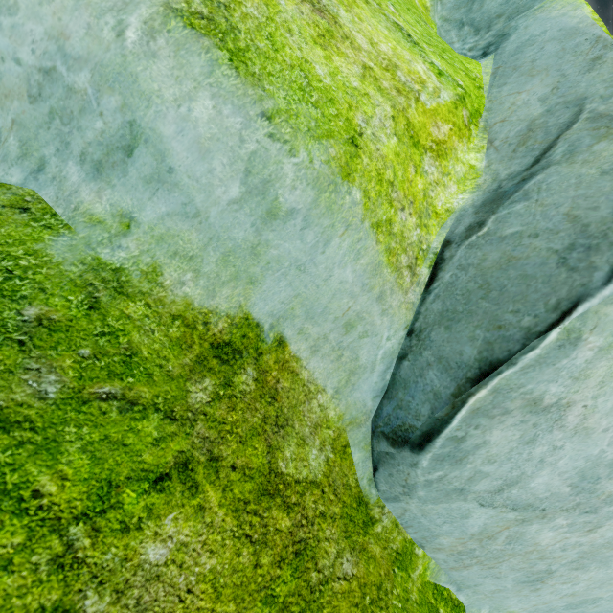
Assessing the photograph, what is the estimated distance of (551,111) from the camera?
1.80 metres

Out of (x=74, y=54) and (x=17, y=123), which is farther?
(x=17, y=123)

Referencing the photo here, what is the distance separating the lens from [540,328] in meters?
1.11

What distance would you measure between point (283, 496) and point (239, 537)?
0.67ft

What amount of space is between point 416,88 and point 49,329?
1925mm

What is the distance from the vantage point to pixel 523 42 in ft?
7.36

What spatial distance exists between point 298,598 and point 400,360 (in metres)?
1.01

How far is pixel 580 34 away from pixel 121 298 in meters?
3.09

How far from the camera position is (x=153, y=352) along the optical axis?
1033 millimetres

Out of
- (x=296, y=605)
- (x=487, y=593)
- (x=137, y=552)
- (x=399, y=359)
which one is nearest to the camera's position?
(x=137, y=552)

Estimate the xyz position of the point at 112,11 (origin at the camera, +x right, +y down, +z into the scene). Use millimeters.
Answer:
(-538, -817, 851)

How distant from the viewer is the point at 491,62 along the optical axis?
2336 millimetres

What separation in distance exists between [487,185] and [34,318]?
2142 mm

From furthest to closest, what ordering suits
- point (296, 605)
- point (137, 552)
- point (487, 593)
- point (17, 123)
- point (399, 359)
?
1. point (487, 593)
2. point (399, 359)
3. point (296, 605)
4. point (17, 123)
5. point (137, 552)

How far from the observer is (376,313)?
1426mm

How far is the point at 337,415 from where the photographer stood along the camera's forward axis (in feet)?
5.11

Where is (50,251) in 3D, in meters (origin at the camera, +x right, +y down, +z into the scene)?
(-0.81, -0.17, 0.97)

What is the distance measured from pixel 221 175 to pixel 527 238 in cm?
129

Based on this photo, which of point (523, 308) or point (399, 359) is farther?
point (399, 359)

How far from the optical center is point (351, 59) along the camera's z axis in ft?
4.44

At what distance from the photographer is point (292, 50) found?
3.70 feet

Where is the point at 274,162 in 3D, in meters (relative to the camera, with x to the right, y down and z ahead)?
(-0.11, -0.49, 1.04)

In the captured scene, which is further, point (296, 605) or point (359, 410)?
point (359, 410)
